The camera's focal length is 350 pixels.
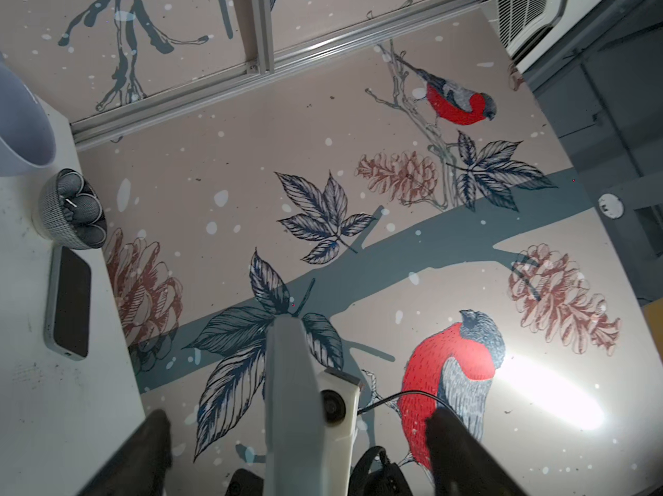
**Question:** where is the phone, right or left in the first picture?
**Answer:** left

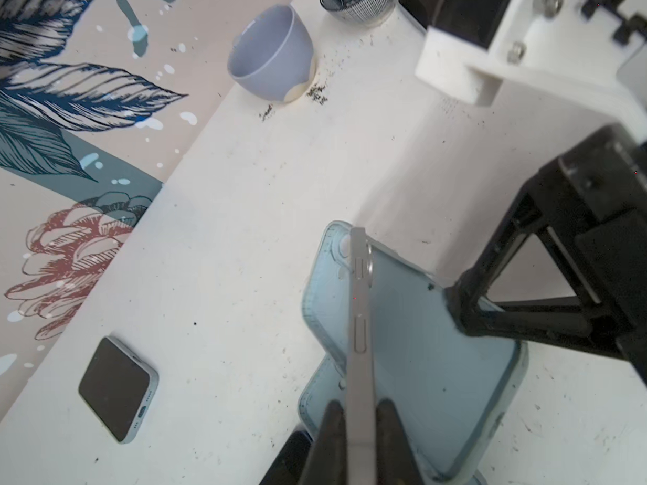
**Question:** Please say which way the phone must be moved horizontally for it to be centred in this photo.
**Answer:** right

